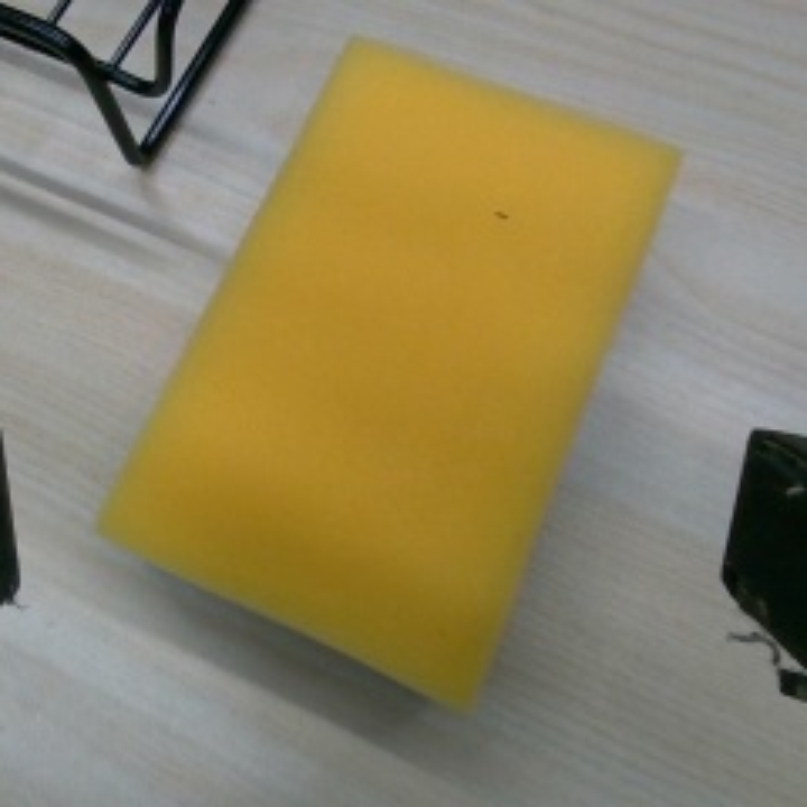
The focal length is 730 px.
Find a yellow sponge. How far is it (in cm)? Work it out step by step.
Position in the image: (398, 358)
Endpoints: (281, 620), (533, 100)
Apparent size = √((533 − 281)² + (620 − 100)²) = 578 px
Real size ≈ 11.3 cm
Distance from the camera = focal length × real size ÷ apparent size = 730 × 11.3 ÷ 578 = 14.3 cm
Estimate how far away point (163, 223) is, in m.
0.178
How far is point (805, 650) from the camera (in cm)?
7.6
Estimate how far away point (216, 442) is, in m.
0.136
